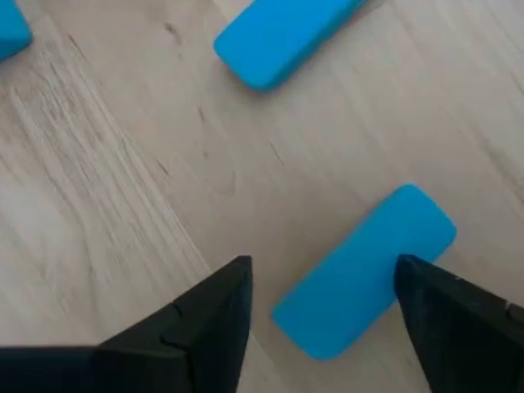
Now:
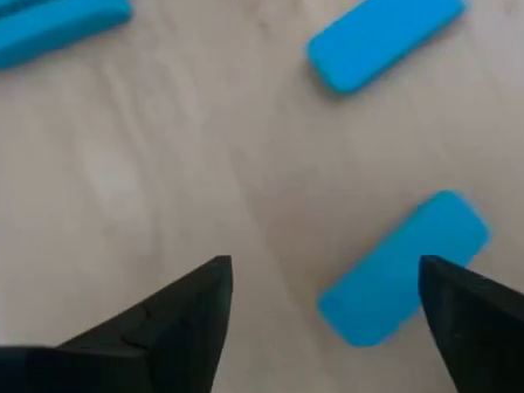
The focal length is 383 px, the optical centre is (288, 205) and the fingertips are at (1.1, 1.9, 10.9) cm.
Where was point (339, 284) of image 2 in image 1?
[294, 292]
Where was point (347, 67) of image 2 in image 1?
[260, 60]
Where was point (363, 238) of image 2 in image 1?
[316, 241]
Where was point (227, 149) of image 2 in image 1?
[151, 165]
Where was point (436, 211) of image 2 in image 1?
[398, 206]
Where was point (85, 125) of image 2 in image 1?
out of view
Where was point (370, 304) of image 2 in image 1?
[327, 313]
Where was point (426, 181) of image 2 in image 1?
[375, 178]
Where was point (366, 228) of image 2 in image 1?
[319, 231]
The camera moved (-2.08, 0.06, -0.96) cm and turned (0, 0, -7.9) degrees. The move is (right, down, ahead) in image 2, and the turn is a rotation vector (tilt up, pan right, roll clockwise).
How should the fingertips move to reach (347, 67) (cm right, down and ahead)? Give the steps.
Match in image 1: (260, 60)
Lens distortion: small
Without the rotation = (260, 60) rotated by (0, 0, 7.9) degrees = (280, 58)
Disparity in x = 280 - 347 = -67 px
Pixels from centre = 280 - 288 = -8 px
Depth = (focal length * move right - pixels from centre * move ahead) / disparity = (383 * (-2.08) - (-8) * (-0.96)) / (-67) = (-796.64 - 7.68) / (-67) = -804.32 / (-67) = 12.0 cm
Right of the camera = (x - centre x) * depth / focal length = (347 - 288) * 12.0 / 383 = 1.8 cm
Down from the camera = (y - centre y) * depth / focal length = (67 - 205) * 12.0 / 383 = -4.3 cm
From the fingertips = (right, down, depth) - fingertips = (1.8, -4.3, 12.0) - (1.1, 1.9, 10.9) = (0.7, -6.2, 1.1) cm
Is that point where the fingertips would close? no
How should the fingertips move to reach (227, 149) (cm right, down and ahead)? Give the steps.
Match in image 1: (151, 165)
Lens distortion: small
Without the rotation = (151, 165) rotated by (0, 0, 7.9) degrees = (158, 147)
Disparity in x = 158 - 227 = -69 px
Pixels from centre = 158 - 288 = -130 px
Depth = (focal length * move right - pixels from centre * move ahead) / disparity = (383 * (-2.08) - (-130) * (-0.96)) / (-69) = (-796.64 - 124.8) / (-69) = -921.44 / (-69) = 13.4 cm
Right of the camera = (x - centre x) * depth / focal length = (227 - 288) * 13.4 / 383 = -2.1 cm
Down from the camera = (y - centre y) * depth / focal length = (149 - 205) * 13.4 / 383 = -2.0 cm
From the fingertips = (right, down, depth) - fingertips = (-2.1, -2.0, 13.4) - (1.1, 1.9, 10.9) = (-3.2, -3.9, 2.5) cm
Is that point where the fingertips would close? no
